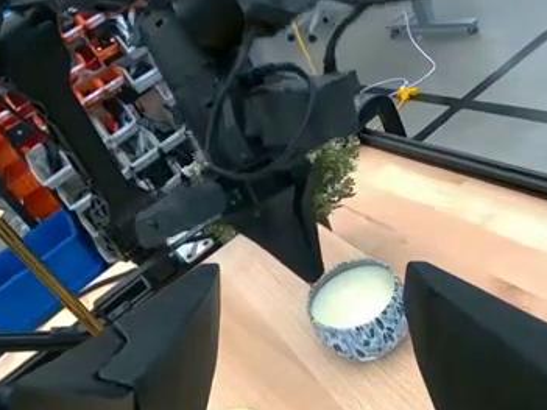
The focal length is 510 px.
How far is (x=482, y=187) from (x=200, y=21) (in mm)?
440

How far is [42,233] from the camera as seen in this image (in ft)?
7.867

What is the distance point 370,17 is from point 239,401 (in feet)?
13.082

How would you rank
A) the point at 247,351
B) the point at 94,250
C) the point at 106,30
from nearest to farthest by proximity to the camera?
the point at 247,351 → the point at 106,30 → the point at 94,250

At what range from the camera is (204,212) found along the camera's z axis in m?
0.289

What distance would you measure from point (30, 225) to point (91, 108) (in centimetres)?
82.4

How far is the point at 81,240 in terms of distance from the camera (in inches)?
90.09

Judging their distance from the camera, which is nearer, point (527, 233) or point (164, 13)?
point (164, 13)

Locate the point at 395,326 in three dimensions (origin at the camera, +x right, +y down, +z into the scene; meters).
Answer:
(0.070, 0.070, 0.292)

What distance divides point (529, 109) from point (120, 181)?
6.573 ft

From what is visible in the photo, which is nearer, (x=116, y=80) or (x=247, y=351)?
(x=247, y=351)

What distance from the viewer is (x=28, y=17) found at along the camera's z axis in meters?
0.480

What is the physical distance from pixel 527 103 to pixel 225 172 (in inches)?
87.21

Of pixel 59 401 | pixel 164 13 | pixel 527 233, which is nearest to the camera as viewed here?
pixel 59 401

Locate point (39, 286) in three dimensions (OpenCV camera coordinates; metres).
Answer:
(-0.999, 0.346, 2.129)

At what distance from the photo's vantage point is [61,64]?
1.722ft

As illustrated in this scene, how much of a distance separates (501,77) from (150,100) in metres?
1.658

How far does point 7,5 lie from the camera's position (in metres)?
0.412

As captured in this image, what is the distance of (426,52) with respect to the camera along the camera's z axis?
3.002m

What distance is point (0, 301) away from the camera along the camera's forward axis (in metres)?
2.079

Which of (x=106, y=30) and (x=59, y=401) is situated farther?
(x=106, y=30)

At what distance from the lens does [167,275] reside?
2.381ft

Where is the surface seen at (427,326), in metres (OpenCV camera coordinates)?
(0.028, 0.022, 0.093)
